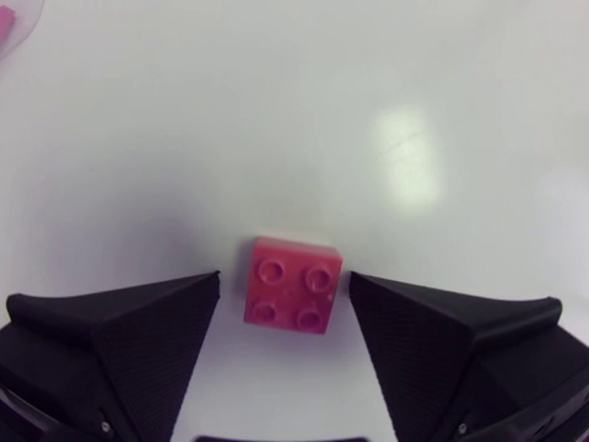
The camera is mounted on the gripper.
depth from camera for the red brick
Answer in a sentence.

The camera's distance to the red brick comes out to 99 mm.

